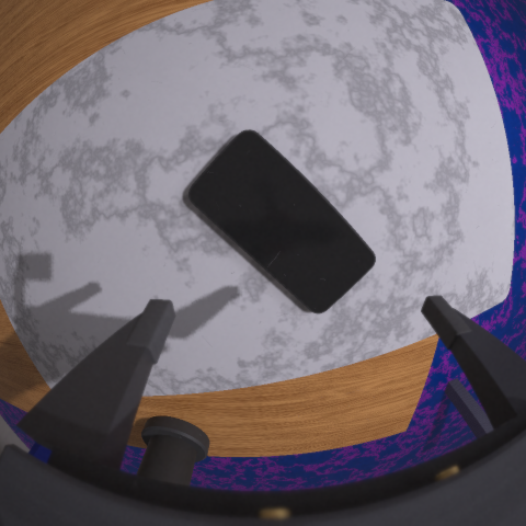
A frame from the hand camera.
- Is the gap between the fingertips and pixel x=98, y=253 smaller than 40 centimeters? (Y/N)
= Y
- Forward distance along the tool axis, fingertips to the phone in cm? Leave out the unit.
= 9.2
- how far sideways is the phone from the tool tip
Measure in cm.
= left by 0.4
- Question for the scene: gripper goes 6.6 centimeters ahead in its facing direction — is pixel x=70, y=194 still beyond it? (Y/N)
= Y
